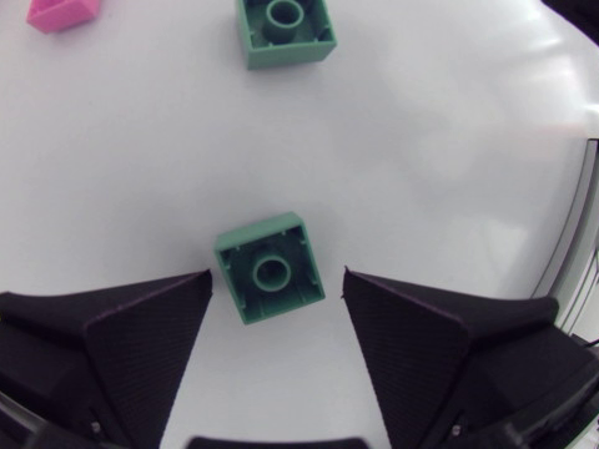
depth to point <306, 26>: 9 cm.
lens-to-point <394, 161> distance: 12 cm.
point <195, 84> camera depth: 10 cm.
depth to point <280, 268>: 10 cm.
